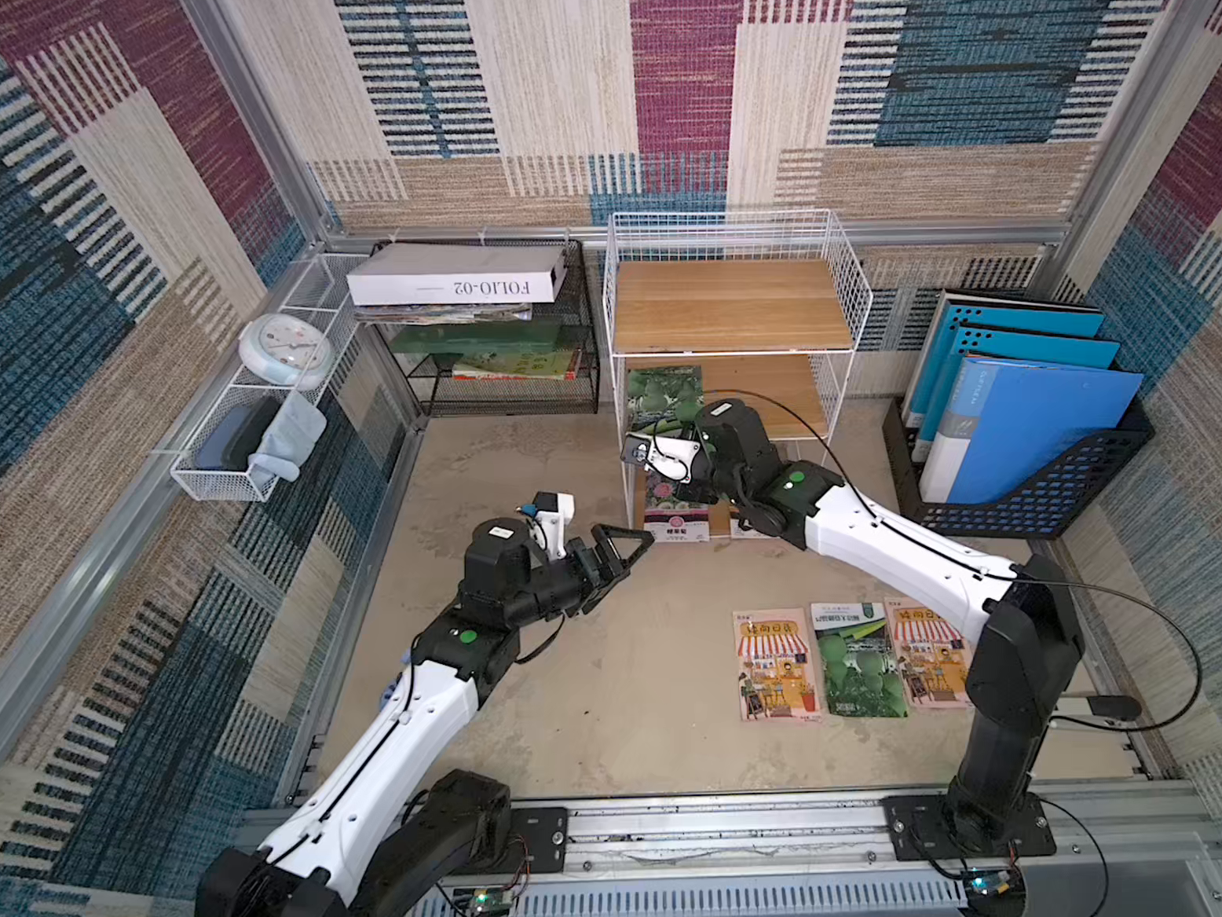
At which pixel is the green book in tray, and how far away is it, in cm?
(481, 338), 97.1 cm
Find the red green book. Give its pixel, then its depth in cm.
(521, 364), 102.3 cm
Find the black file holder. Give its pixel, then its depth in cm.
(1035, 508), 95.8 cm
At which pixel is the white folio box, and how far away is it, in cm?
(538, 270), 80.3 cm
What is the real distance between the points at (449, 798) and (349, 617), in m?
0.484
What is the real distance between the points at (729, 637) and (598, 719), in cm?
22.6
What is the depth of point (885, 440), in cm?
117.0
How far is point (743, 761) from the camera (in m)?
0.813
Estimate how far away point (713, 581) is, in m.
1.007
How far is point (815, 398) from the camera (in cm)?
89.5
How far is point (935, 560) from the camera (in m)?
0.515
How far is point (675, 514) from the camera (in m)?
1.048
